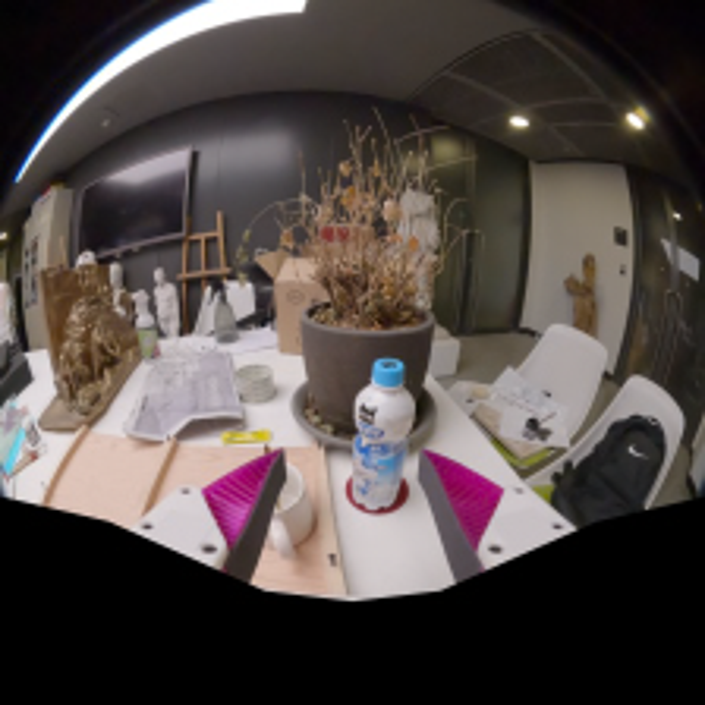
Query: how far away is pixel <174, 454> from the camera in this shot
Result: 37.8 cm
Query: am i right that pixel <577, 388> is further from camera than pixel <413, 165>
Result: No
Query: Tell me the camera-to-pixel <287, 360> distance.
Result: 76.0 cm
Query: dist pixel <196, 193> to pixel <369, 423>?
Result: 263.8 cm
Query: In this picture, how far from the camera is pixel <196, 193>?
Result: 187.7 cm
